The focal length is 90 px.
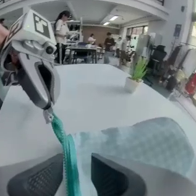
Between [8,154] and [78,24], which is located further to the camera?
[78,24]

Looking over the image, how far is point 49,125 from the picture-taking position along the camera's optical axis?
0.550ft

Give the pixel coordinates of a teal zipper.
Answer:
(72,180)

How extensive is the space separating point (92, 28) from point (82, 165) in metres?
5.976

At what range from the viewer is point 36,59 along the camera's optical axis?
0.145 metres

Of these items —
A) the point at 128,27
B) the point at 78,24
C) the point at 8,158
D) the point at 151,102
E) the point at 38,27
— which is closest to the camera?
the point at 8,158

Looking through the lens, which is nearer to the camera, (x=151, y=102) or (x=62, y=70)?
(x=151, y=102)

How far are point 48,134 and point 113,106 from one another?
0.185m

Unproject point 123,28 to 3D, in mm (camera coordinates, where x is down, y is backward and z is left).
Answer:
(-3855, -4736, -1560)

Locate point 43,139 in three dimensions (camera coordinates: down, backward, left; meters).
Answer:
(0.076, -0.138, 0.098)

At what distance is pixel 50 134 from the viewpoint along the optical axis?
152mm

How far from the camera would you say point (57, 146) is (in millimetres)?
136

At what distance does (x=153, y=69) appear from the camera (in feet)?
7.999

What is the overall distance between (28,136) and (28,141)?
0.013 meters

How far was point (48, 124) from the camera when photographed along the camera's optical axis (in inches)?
6.68

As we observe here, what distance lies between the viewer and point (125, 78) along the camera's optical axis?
478mm

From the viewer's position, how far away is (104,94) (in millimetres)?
313

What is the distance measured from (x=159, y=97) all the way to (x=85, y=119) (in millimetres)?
340
